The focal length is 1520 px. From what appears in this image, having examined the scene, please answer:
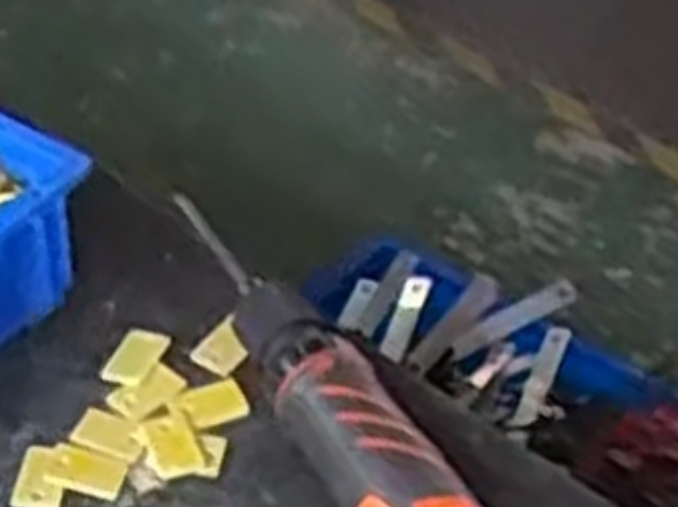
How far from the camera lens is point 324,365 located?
1.886ft

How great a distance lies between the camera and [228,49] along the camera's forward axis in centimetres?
216.5

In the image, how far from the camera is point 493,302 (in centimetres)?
134.7

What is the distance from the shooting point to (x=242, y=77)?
211.9cm

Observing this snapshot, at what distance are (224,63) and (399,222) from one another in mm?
370

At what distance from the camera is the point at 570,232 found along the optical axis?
6.280 ft

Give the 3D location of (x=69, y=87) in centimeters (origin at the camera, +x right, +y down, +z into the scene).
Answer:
(-37.9, -23.4, 213.6)

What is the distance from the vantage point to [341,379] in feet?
1.874

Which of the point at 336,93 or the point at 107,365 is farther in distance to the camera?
the point at 336,93

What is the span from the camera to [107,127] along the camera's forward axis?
2128 mm

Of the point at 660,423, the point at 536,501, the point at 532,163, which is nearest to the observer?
the point at 536,501

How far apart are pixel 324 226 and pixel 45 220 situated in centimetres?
142.7

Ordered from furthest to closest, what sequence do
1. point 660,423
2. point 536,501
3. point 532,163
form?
point 532,163 > point 660,423 > point 536,501

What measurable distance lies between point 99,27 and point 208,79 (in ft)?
0.566

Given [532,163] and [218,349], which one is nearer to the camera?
[218,349]

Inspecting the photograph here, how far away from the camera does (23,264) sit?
0.609 meters

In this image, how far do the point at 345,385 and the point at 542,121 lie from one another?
60.39 inches

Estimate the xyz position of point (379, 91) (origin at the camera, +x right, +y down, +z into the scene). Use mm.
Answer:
(54, -222, 2120)

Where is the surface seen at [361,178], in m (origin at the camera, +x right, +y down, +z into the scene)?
(0.028, -0.097, 1.979)

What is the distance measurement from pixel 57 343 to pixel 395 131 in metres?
1.430

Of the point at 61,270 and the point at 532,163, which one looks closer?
the point at 61,270

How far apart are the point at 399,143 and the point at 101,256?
4.470 ft

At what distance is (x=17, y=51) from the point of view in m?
2.145
